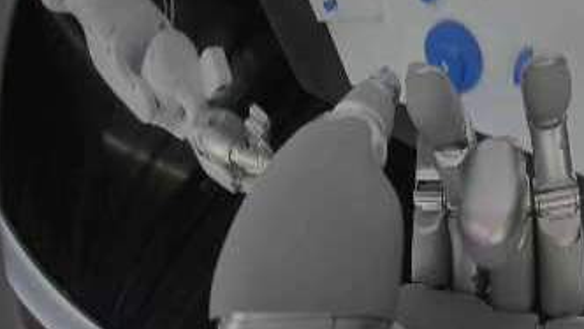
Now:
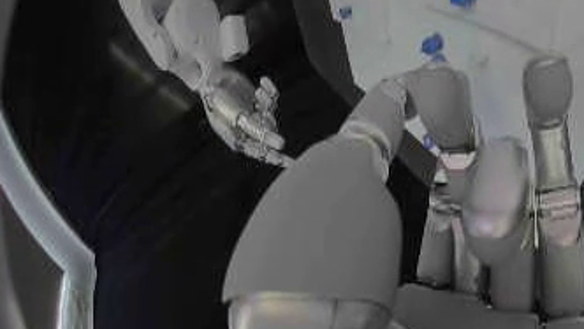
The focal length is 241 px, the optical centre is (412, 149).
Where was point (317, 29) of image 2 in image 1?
[301, 40]
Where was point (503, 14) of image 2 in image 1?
out of view
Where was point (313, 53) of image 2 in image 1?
[304, 75]
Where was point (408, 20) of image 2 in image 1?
out of view
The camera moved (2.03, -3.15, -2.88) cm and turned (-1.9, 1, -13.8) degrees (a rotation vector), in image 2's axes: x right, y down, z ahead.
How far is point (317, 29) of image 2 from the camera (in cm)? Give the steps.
In image 1: (301, 40)
Lens distortion: too large to triangulate
Depth ~ 50.3 cm
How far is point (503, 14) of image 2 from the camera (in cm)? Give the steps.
In image 1: out of view, so can't triangulate
Depth ~ 14.9 cm
